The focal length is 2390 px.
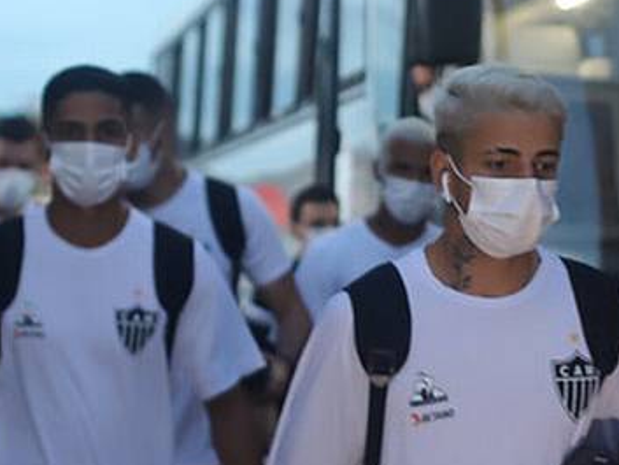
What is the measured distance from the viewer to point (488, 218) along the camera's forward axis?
3667 millimetres

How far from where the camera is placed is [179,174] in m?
6.86

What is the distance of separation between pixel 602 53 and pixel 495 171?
550cm

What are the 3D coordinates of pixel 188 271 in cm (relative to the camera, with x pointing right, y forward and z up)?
(-26, 511, -8)

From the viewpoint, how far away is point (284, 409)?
3.77 metres

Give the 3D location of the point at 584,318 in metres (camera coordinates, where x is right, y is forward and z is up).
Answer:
(0.43, 3.72, -0.13)

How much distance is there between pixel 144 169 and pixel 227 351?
1.62 meters

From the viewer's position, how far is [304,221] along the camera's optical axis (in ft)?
37.6

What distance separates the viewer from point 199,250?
5163mm

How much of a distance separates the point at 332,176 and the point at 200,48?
863 cm

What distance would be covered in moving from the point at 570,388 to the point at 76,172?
68.6 inches

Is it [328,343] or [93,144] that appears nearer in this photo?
[328,343]

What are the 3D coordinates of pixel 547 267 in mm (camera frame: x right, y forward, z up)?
(376, 3782, -56)

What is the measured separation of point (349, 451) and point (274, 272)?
9.84 feet

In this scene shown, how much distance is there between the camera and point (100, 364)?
16.3ft

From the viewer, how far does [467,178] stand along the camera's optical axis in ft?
12.2

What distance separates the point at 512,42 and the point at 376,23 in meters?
1.48

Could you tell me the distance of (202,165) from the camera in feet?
62.6

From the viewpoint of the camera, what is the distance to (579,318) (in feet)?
12.2
